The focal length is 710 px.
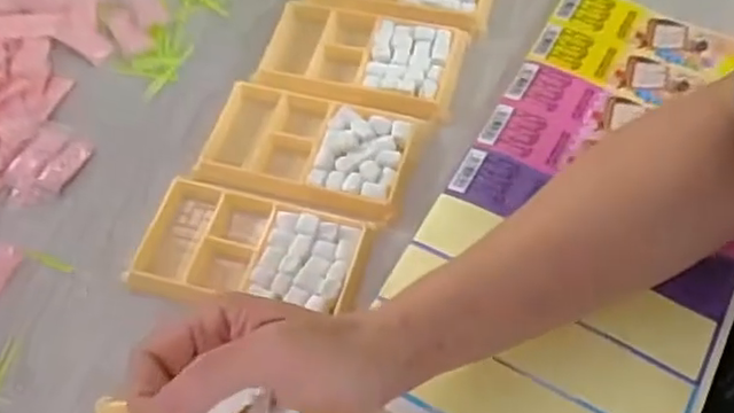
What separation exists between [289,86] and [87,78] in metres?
0.149

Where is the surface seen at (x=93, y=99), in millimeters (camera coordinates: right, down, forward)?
(-190, -74, 494)

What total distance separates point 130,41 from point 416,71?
21.3cm

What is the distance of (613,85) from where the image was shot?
1.544 ft

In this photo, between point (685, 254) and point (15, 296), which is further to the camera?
point (15, 296)

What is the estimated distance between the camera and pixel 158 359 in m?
0.305

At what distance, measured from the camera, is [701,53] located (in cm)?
48.3

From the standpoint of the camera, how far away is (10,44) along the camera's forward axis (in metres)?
0.510

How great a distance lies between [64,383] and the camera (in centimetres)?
39.6

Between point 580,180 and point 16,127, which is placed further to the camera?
point 16,127

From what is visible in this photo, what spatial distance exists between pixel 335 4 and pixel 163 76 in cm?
13.4

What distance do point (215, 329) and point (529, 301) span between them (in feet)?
0.478

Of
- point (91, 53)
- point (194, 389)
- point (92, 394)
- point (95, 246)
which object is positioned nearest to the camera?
point (194, 389)

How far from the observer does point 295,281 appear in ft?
1.336

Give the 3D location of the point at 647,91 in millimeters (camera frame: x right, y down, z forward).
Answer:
(184, -76, 468)

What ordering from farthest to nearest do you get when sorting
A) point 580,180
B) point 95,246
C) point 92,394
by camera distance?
1. point 95,246
2. point 92,394
3. point 580,180

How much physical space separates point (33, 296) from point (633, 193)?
1.119 feet

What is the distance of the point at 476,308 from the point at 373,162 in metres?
0.144

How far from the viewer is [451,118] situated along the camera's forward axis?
0.472m

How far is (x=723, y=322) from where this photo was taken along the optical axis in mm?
385

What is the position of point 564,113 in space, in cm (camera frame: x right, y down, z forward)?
(12.7, -6.0, 45.8)

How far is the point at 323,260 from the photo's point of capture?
41.2 centimetres

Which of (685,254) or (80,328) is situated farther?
(80,328)
